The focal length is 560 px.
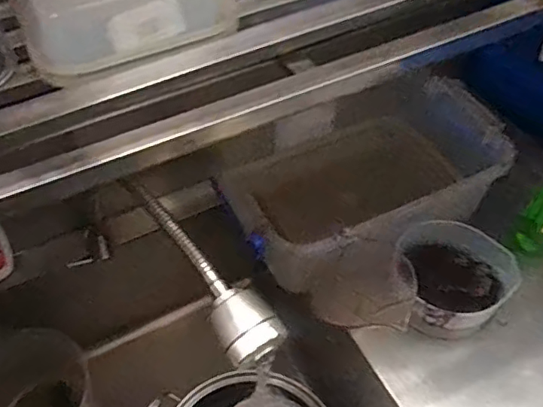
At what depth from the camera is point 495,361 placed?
2.398 feet

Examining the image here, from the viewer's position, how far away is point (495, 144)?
803 millimetres

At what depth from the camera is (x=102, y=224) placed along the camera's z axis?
81.3 cm

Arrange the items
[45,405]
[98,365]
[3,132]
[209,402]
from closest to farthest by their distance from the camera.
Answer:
[3,132] → [45,405] → [209,402] → [98,365]

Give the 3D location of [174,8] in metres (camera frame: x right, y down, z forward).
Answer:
(-0.072, -0.144, 0.405)

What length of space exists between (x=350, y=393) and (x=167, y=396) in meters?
0.28

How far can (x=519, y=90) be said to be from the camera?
85.4cm

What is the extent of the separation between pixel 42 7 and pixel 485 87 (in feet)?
2.28

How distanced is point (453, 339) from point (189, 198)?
1.397 ft

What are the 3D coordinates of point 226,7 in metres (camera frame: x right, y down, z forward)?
(-0.037, -0.158, 0.445)

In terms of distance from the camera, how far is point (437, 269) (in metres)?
0.75

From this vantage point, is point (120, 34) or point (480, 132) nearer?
point (120, 34)

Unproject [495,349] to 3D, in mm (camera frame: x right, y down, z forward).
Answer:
(284, 187, 740)

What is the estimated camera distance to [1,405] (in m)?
0.78

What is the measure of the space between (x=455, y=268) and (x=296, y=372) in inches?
12.91

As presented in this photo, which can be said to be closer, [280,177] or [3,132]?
[3,132]

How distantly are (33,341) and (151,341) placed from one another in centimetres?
27.9

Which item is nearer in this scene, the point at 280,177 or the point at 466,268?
the point at 466,268

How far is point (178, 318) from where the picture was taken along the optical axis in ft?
3.37

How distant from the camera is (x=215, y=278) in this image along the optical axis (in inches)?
17.68

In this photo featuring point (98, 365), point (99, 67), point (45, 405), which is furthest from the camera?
point (98, 365)

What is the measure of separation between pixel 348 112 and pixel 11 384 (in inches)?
25.88

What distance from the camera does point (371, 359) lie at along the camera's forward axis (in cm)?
71.2
